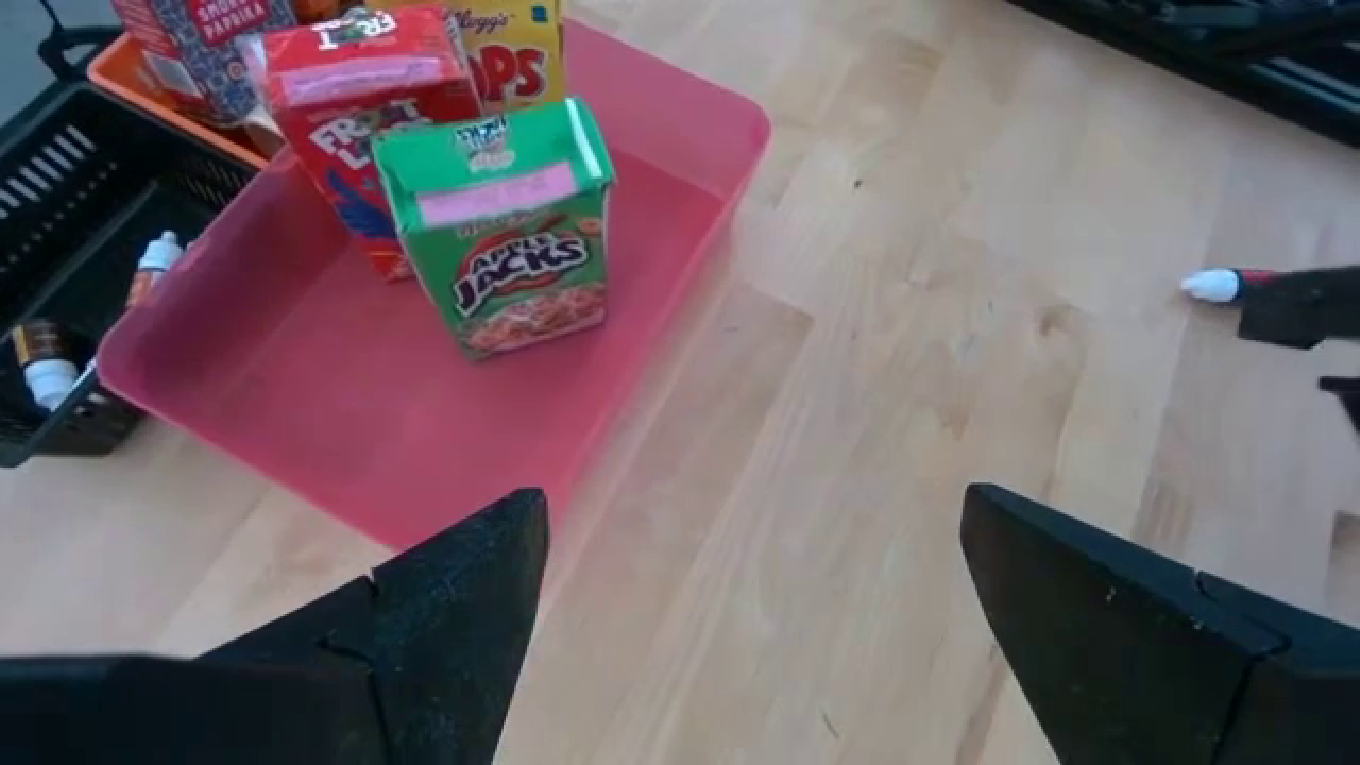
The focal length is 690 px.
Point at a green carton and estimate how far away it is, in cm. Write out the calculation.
Pixel: (498, 181)
Edge pixels: (406, 253), (606, 194)
Apparent size = sqrt((606 - 406)^2 + (253 - 194)^2) = 209 px
Actual size: about 7.4 cm
Depth = focal length * actual size / apparent size = 690 * 7.4 / 209 = 24.4 cm
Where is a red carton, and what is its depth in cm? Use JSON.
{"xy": [366, 73], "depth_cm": 24.1}
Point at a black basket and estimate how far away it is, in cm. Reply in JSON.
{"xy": [111, 179], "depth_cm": 34.0}
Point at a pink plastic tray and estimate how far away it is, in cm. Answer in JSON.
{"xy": [285, 353], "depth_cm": 33.5}
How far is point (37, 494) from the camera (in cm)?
30.5
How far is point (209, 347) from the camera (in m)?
0.308
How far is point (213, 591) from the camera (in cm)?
29.7
